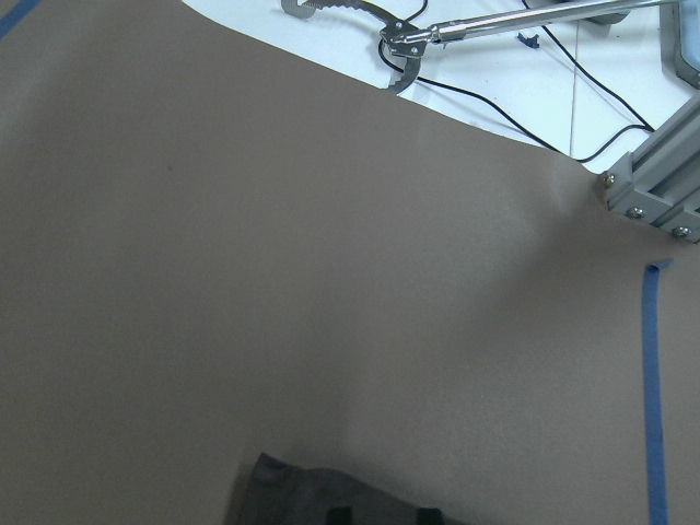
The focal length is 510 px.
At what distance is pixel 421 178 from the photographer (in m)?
0.303

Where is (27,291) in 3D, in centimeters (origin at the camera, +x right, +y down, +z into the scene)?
(-13.9, 1.1, 21.9)

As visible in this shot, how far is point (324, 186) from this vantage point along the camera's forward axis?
0.284 metres

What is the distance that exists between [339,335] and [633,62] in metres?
0.582

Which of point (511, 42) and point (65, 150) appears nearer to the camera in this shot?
point (65, 150)

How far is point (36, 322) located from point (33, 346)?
1.1 cm

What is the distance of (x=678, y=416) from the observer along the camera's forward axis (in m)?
0.266

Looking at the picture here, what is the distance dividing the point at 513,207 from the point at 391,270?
96mm

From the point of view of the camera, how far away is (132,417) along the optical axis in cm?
20.5

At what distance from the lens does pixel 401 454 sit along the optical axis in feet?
0.733

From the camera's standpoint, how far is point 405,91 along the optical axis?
19.28 inches

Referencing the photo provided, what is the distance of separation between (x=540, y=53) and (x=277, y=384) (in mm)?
520

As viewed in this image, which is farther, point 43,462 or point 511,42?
point 511,42

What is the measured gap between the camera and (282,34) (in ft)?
1.605

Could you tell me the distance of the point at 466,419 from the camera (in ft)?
0.781

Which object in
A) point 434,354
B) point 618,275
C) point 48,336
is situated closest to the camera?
point 48,336

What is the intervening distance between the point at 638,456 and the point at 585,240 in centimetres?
12.5

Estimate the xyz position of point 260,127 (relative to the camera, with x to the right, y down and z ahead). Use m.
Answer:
(-0.052, -0.080, 0.293)

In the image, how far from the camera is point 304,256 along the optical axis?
0.260m

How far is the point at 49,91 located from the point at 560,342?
0.303m

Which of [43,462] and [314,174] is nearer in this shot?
[43,462]

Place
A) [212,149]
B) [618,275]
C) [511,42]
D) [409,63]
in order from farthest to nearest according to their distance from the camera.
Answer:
[511,42]
[409,63]
[618,275]
[212,149]

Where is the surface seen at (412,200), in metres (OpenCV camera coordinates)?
(0.036, -0.037, 0.294)
